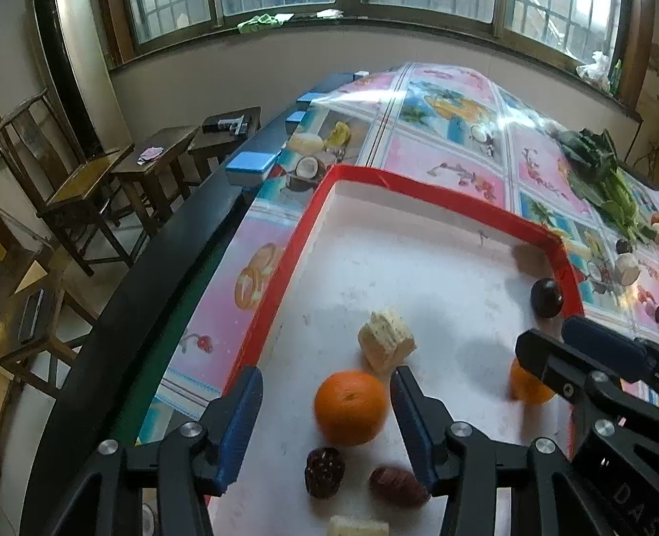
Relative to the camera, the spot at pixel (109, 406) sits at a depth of 13.6 centimeters.
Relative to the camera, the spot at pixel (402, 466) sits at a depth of 11.8 centimeters.
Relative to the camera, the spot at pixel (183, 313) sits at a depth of 18.6 centimeters.
